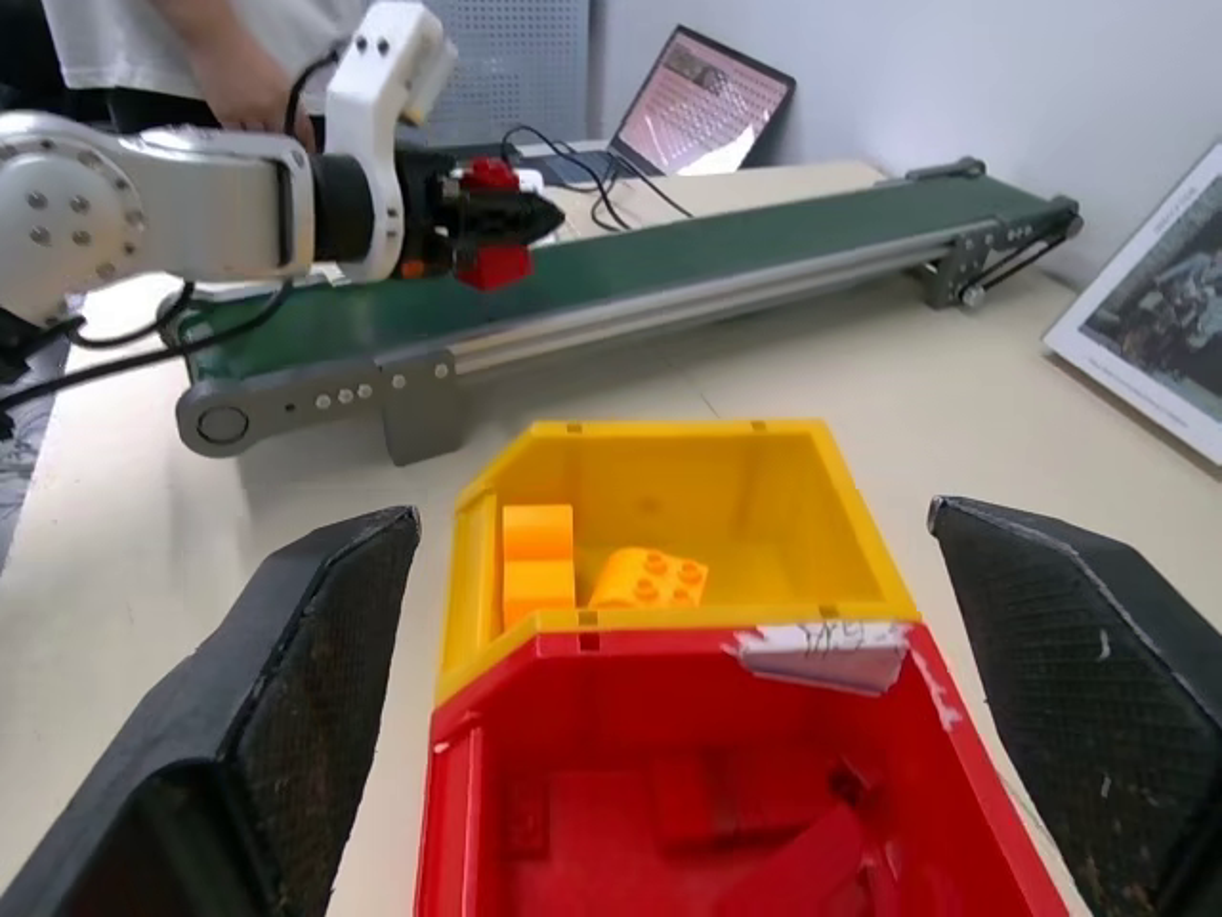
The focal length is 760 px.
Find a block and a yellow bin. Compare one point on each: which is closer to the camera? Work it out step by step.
Block: pixel (642, 577), depth: about 32.4 cm
Yellow bin: pixel (757, 501), depth: about 37.5 cm
Comparison: 32.4 < 37.5
Closer: block
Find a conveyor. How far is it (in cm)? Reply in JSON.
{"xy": [392, 348], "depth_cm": 39.4}
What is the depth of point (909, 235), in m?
0.576
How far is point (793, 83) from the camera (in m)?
1.040
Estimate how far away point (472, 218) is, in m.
0.371
